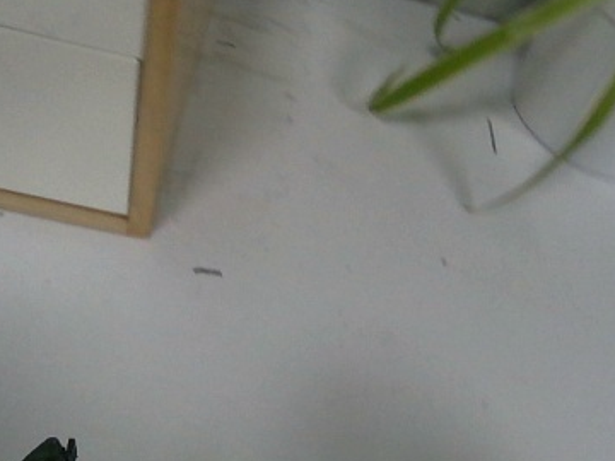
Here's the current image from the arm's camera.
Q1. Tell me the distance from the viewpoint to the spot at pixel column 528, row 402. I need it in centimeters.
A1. 37.5

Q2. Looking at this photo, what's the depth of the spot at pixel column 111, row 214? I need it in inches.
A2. 14.3

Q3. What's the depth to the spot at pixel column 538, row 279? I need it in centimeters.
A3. 44.1

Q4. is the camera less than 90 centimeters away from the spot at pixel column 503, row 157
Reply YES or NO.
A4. YES

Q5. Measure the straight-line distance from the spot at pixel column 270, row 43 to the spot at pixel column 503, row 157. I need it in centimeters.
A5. 19.5

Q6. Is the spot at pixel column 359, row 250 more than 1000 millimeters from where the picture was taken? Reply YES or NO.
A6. NO

